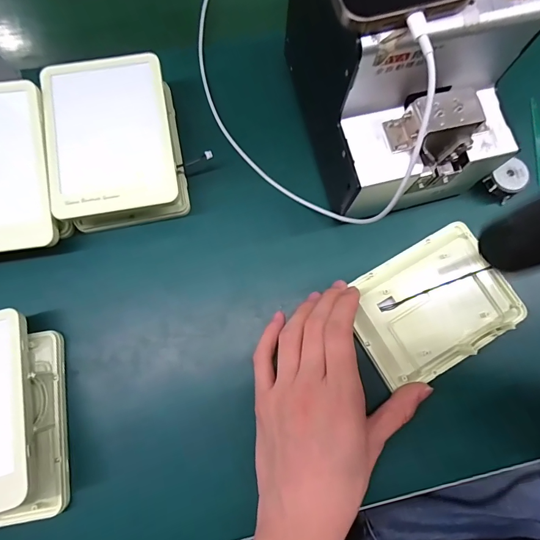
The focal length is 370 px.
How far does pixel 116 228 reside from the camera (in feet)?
1.077

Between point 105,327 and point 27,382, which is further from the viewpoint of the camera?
point 105,327

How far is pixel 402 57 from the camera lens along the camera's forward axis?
0.728ft

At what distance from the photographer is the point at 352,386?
254mm

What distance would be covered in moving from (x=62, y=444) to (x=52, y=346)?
0.076 m

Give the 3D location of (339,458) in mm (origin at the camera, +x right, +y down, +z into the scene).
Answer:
(46, 124, 244)

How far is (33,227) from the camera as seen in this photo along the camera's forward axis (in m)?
0.297

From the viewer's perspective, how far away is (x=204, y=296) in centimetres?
31.9

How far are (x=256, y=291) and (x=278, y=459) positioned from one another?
131mm

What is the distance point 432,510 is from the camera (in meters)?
0.410

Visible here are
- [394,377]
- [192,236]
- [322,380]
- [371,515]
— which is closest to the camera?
[322,380]

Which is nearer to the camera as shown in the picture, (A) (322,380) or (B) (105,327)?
(A) (322,380)

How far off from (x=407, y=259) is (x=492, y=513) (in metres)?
0.320

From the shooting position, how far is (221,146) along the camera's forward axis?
347mm

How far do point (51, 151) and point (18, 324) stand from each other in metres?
0.139

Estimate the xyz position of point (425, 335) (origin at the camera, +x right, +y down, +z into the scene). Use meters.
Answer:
(0.126, 0.053, 0.300)

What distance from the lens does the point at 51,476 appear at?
0.275 meters

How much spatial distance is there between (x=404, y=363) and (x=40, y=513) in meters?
0.290

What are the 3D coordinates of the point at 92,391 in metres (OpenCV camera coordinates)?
(-0.144, 0.098, 0.301)

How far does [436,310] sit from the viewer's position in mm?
304

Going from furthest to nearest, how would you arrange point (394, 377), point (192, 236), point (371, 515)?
point (371, 515)
point (192, 236)
point (394, 377)

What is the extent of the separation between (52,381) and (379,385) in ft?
0.851

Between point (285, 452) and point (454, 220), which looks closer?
point (285, 452)
